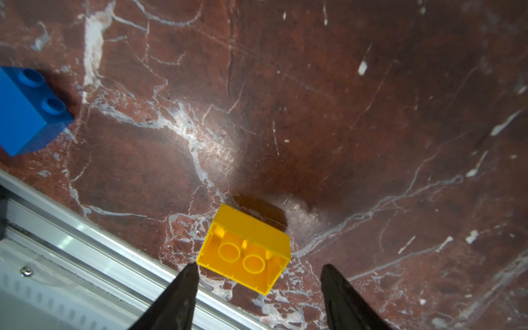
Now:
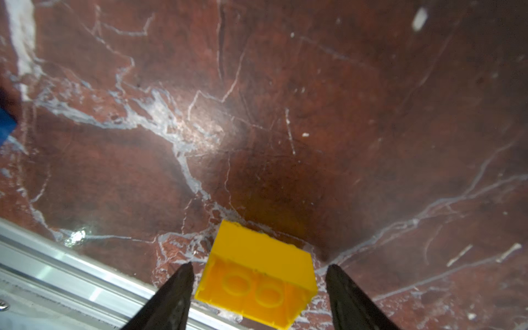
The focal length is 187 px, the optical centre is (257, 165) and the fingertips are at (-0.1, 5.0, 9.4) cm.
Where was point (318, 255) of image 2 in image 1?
[296, 239]
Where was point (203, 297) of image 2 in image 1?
[203, 261]
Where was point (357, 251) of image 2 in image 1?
[326, 236]
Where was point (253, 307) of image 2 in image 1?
[241, 273]
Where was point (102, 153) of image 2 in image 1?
[134, 145]
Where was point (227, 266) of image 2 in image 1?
[222, 235]
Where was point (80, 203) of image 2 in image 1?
[110, 184]
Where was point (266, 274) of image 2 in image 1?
[252, 242]
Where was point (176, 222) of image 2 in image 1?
[185, 204]
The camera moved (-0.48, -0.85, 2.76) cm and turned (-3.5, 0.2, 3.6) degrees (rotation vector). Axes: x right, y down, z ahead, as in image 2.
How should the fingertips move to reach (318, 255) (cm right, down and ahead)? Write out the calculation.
In image 1: (296, 239)
Lens distortion: small
With the camera's turn undone = (296, 239) rotated by (3.5, -0.2, -3.6) degrees = (299, 224)
Shift in y = 224 - 255 = -31 px
Pixels from centre = 224 - 165 = 59 px
Depth = (focal length * move down - pixels from centre * move ahead) / shift = (187 * (-0.85) - 59 * 2.76) / (-31) = (-158.95 - 162.84) / (-31) = -321.79 / (-31) = 10.4 cm
Right of the camera ≈ 3.4 cm
Down from the camera ≈ 4.7 cm
Offset = (right, down, depth) - fingertips = (3.4, 4.7, 10.4) - (-0.1, 5.0, 9.4) = (3.5, -0.3, 1.0) cm
Is that point where the fingertips would close? maybe
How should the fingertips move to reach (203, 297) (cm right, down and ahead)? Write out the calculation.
In image 1: (203, 261)
Lens distortion: small
With the camera's turn undone = (203, 261) rotated by (3.5, -0.2, -3.6) degrees = (209, 250)
Shift in y = 250 - 297 = -47 px
Pixels from centre = 250 - 165 = 85 px
Depth = (focal length * move down - pixels from centre * move ahead) / shift = (187 * (-0.85) - 85 * 2.76) / (-47) = (-158.95 - 234.6) / (-47) = -393.55 / (-47) = 8.4 cm
Right of the camera ≈ -2.4 cm
Down from the camera ≈ 5.5 cm
Offset = (right, down, depth) - fingertips = (-2.4, 5.5, 8.4) - (-0.1, 5.0, 9.4) = (-2.3, 0.5, -1.0) cm
Is that point where the fingertips would close? maybe
